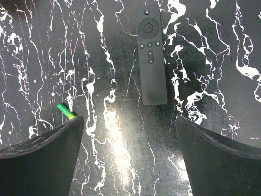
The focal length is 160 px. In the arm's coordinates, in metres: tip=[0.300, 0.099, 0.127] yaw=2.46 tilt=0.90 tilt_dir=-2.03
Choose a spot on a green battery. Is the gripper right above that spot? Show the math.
Green battery: at (65, 110)
Where the gripper would land: (150, 111)
Offset right in the picture ≈ -0.151 m
Offset up in the picture ≈ -0.001 m
Picture right, in the arm's axes = (cos(yaw), sin(yaw)) = (cos(2.46), sin(2.46)) = (-0.777, 0.630)
Picture up, in the arm's axes = (-sin(yaw), cos(yaw)) = (-0.630, -0.777)
Move = offset right × picture right + offset up × picture up = -0.151 × (-0.777, 0.630) + (-0.001) × (-0.630, -0.777) = (0.118, -0.094) m
New position = tip + move = (0.300, 0.099) + (0.118, -0.094) = (0.418, 0.005) m
Distance to move = √(0.118² + (-0.094)²) = 0.151 m
Lined up (within 0.02 m)? 0.151 ≥ 0.02, so no
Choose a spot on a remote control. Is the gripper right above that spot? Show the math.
Remote control: at (151, 57)
Where the gripper would land: (150, 111)
Offset right in the picture ≈ 0.006 m
Offset up in the picture ≈ 0.082 m
Picture right, in the arm's axes = (cos(yaw), sin(yaw)) = (cos(2.46), sin(2.46)) = (-0.777, 0.630)
Picture up, in the arm's axes = (-sin(yaw), cos(yaw)) = (-0.630, -0.777)
Move = offset right × picture right + offset up × picture up = 0.006 × (-0.777, 0.630) + 0.082 × (-0.630, -0.777) = (-0.056, -0.060) m
New position = tip + move = (0.300, 0.099) + (-0.056, -0.060) = (0.244, 0.039) m
Distance to move = √((-0.056)² + (-0.060)²) = 0.082 m
Lined up (within 0.02 m)? 0.082 ≥ 0.02, so no
